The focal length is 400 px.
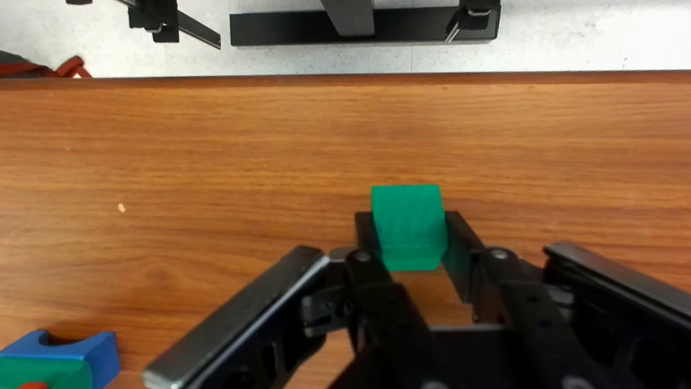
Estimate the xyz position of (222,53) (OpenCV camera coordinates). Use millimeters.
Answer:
(-293, -338, 939)

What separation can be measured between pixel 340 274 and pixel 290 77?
13.9 cm

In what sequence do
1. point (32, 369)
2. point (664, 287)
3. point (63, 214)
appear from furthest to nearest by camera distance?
1. point (63, 214)
2. point (32, 369)
3. point (664, 287)

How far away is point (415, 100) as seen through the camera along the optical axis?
0.702ft

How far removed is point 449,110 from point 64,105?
8.97 inches

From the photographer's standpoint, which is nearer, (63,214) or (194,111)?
(194,111)

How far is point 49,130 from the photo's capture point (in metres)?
0.24

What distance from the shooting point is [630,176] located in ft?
0.68

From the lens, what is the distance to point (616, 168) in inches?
8.14

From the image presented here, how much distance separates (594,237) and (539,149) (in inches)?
2.24

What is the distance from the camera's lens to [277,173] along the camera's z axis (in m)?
0.23

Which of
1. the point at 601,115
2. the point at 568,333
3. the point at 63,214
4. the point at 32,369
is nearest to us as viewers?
the point at 568,333

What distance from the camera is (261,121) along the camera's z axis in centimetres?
22.6

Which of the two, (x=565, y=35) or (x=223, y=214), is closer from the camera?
(x=223, y=214)

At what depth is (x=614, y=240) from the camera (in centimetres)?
21.3

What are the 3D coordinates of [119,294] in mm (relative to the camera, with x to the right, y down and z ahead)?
(-147, 64, 258)

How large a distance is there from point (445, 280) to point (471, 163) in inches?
2.68

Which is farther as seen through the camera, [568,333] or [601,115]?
[601,115]

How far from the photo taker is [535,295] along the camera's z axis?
0.324 feet

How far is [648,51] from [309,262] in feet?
3.35

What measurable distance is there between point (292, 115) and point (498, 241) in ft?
0.44

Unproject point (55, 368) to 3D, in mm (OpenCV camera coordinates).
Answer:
(-167, 99, 228)

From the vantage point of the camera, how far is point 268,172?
0.757ft
